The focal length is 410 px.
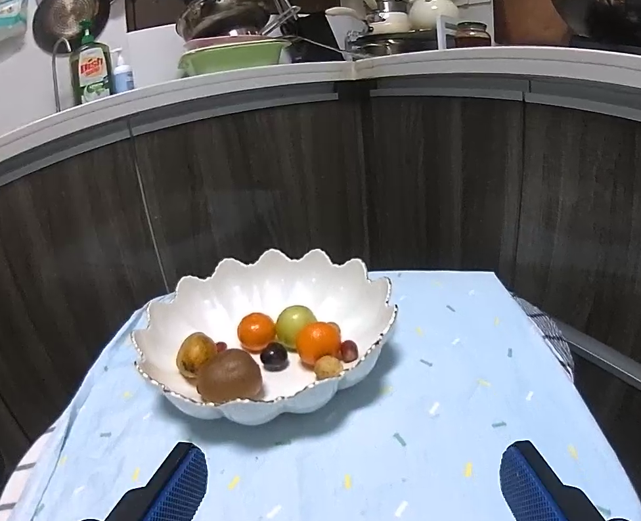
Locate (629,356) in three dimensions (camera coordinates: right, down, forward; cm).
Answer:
(40.9, 11.0, 41.2)

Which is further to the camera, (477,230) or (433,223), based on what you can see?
(433,223)

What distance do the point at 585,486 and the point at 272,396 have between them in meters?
0.29

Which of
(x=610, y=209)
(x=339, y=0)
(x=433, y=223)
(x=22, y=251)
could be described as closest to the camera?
(x=610, y=209)

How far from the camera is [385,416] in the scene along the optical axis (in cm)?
34.3

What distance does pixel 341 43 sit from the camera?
47.00 inches

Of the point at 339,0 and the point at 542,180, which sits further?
the point at 339,0

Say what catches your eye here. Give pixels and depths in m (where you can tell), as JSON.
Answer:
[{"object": "white scalloped bowl", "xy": [215, 307], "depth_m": 0.506}, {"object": "wok", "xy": [632, 26]}, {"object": "yellow-brown pear", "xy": [194, 353], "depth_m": 0.379}, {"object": "dark grape", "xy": [274, 355], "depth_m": 0.406}, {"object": "brown kiwi", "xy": [229, 375], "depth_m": 0.348}, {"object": "green apple", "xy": [297, 323], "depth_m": 0.427}]

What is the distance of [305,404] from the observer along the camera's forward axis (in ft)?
1.02

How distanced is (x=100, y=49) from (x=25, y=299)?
2.253 ft

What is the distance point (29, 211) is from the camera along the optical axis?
0.53 m

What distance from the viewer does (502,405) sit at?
0.33 meters

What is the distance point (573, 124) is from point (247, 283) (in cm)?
46.9

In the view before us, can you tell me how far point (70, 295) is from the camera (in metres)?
0.60

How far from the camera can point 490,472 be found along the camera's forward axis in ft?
0.86

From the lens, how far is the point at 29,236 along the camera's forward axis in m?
0.54

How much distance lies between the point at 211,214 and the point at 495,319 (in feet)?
1.63

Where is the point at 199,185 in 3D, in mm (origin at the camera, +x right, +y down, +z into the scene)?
(-208, -134, 677)
